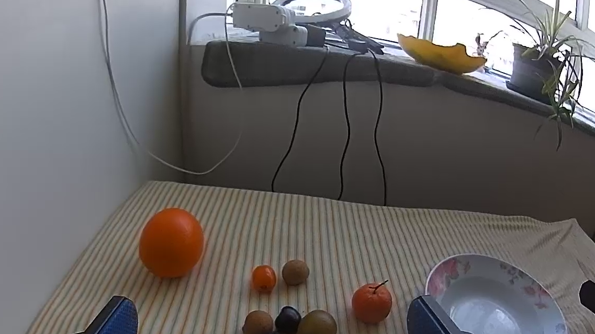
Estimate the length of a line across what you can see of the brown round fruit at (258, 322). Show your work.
Physical size ≈ 2.7 cm
Opposite edges: (243, 333), (270, 315)
Size in pixels = √((270 - 243)² + (333 - 315)²) = 32 px
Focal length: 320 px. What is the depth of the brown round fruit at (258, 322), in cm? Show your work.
Distance from the camera = focal length × physical size / size in pixels = 320 × 2.7 / 32 = 27.0 cm
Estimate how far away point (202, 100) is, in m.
0.566
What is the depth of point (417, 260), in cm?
35.3
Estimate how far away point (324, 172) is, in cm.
59.3
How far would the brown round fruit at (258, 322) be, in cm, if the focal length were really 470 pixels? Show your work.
Distance from the camera = focal length × physical size / size in pixels = 470 × 2.7 / 32 = 39.7 cm
